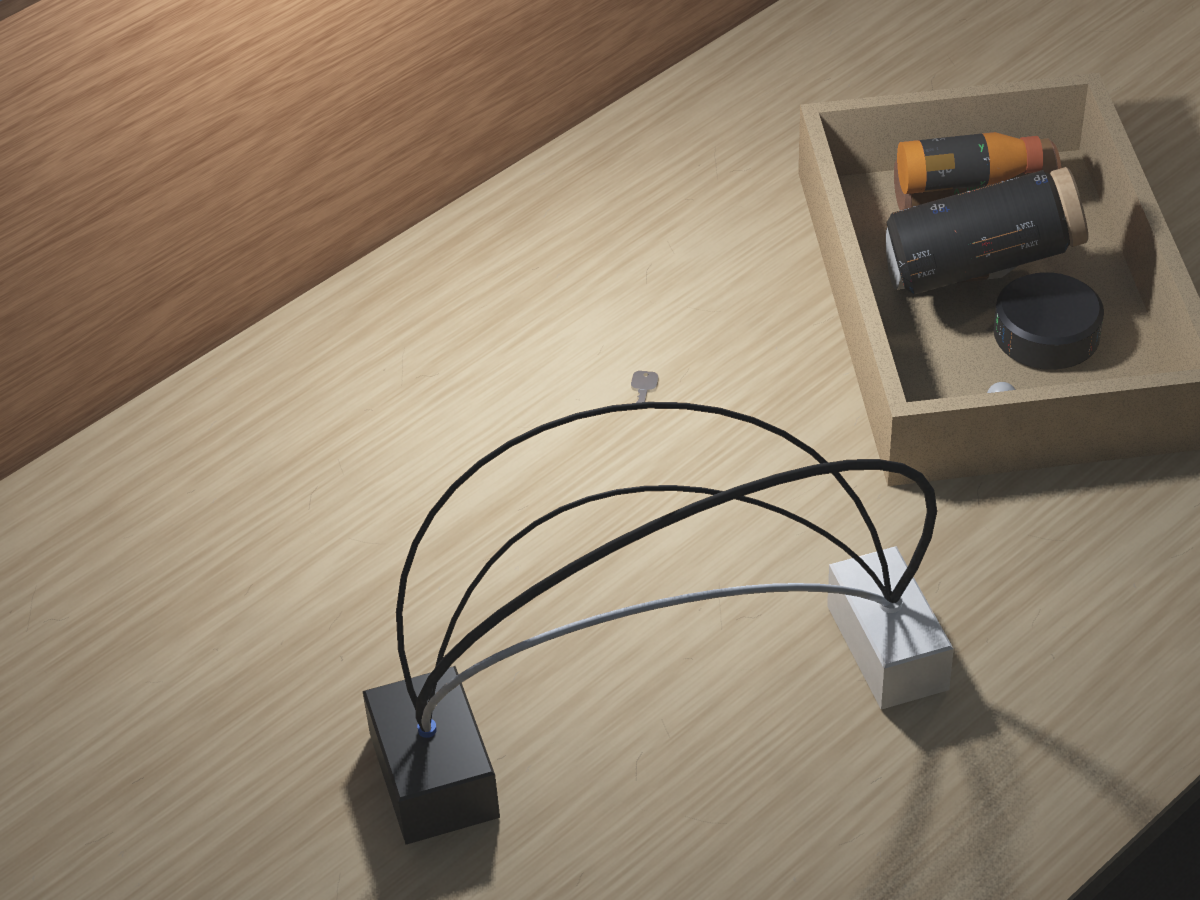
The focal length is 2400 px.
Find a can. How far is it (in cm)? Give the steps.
Pixel: (1048, 320)
Edge pixels: (995, 313), (1101, 328)
Span in pixels = √((1101 - 995)² + (328 - 313)²) = 107 px
True span ≈ 8.3 cm
Distance = focal length · true span / span in pixels = 2400 · 8.3 / 107 = 186.2 cm
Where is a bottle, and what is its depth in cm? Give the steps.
Pixel: (965, 161)
Edge pixels: (898, 168), (1042, 153)
Span in pixels = √((1042 - 898)² + (168 - 153)²) = 145 px
True span ≈ 12.1 cm
Distance = focal length · true span / span in pixels = 2400 · 12.1 / 145 = 200.3 cm
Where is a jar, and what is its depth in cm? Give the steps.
Pixel: (987, 229)
Edge pixels: (895, 255), (1081, 203)
Span in pixels = √((1081 - 895)² + (255 - 203)²) = 193 px
True span ≈ 14.9 cm
Distance = focal length · true span / span in pixels = 2400 · 14.9 / 193 = 185.3 cm
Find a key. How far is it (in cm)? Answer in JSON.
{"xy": [644, 383], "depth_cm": 191.9}
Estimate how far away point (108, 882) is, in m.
1.610
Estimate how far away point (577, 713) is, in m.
1.694
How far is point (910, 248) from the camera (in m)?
1.878
